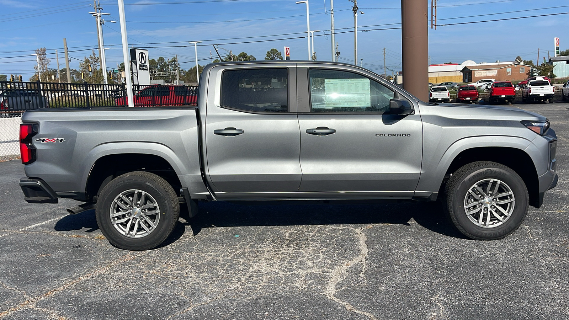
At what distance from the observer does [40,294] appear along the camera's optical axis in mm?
3781

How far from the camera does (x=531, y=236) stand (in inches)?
193

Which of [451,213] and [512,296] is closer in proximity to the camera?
[512,296]

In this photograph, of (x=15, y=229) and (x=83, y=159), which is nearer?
(x=83, y=159)

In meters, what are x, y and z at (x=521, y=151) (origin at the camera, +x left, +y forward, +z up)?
(-2.51, 4.72, 0.09)

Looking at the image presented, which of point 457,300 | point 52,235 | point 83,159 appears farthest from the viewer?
point 52,235

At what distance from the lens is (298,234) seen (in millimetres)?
5191

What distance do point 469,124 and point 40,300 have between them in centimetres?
432

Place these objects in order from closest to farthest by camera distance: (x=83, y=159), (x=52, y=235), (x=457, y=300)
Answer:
(x=457, y=300) → (x=83, y=159) → (x=52, y=235)

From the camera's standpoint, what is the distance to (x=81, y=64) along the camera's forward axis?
7312cm

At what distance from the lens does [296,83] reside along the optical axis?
189 inches

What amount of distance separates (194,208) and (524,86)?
1495 inches

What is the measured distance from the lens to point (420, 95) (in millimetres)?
10789

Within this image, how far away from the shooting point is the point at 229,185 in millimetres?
4719

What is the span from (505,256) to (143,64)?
44.8 ft

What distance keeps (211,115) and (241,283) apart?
1.76m

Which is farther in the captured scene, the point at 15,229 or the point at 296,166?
the point at 15,229

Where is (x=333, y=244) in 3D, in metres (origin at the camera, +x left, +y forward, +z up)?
(-0.53, 4.84, -0.91)

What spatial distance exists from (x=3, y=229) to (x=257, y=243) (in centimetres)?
342

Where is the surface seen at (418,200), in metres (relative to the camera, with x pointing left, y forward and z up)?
(-1.48, 4.93, -0.45)

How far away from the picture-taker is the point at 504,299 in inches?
137

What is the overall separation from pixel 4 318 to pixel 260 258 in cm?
219

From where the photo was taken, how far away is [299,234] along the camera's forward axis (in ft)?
17.0
